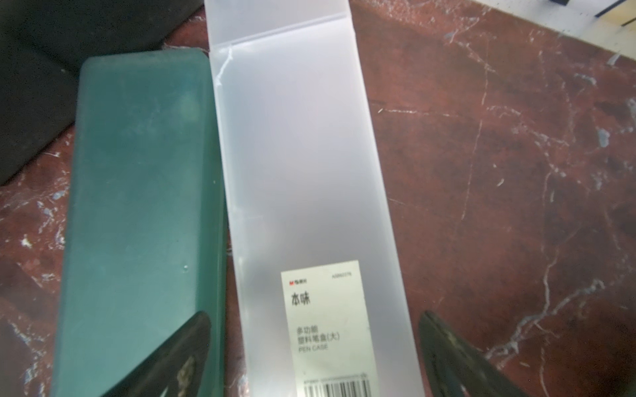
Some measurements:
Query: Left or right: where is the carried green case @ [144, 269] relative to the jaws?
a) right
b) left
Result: b
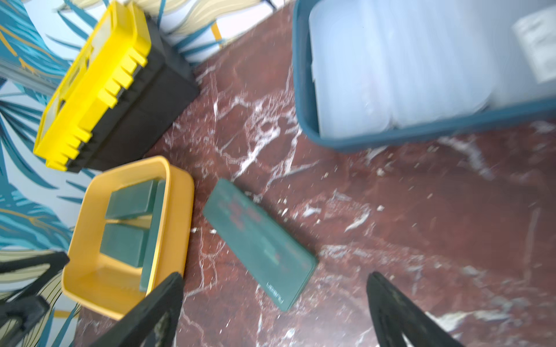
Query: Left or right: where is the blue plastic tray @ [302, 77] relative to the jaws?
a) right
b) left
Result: a
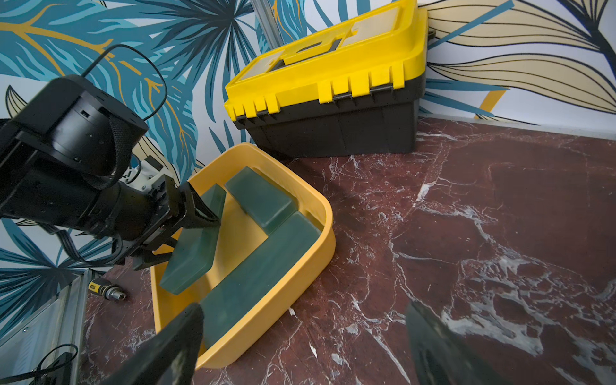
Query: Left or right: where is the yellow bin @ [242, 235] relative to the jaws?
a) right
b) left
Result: b
